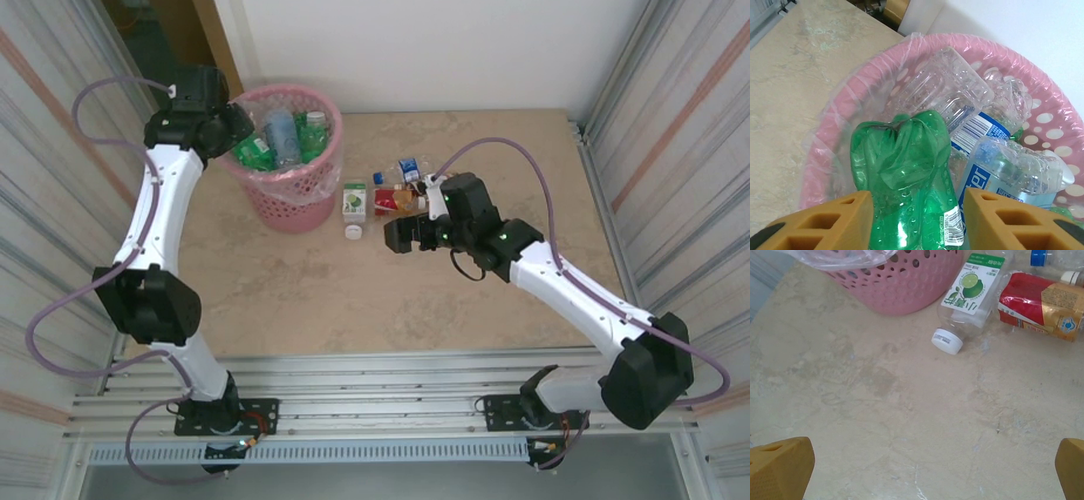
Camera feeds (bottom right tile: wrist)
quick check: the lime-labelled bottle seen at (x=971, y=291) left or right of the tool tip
Right.
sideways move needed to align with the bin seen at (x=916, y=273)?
0.026 m to the left.
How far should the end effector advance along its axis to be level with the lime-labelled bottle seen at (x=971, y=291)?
0.256 m.
